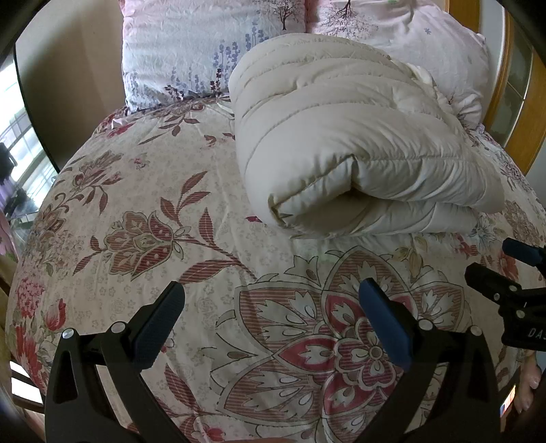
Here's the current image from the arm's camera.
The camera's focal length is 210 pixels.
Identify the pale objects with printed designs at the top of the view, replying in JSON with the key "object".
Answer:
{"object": "pillows"}
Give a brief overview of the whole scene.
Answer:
A bed with patterned fabric is seen from above, with a puffy cream quilted item bundled on it and two pale pillows behind. Black gripper parts reach in from the bottom and right edges of the view.
Less than 4.7 cm between the lens and the surface at <151, 349>? Answer yes or no.
Answer:
No
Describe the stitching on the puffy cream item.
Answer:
It has curved lines of quilted stitching running across it.
Need depth of the flowered bedspread at <170, 238> from the camera. (in cm)
Answer:
16.0
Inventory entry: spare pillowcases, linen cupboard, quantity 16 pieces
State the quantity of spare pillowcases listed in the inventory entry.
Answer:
The entry lists 16 pieces.
The surface at <332, 384> to the flowered bedspread at <170, 238>, how far (cm)?
Answer:
16.2
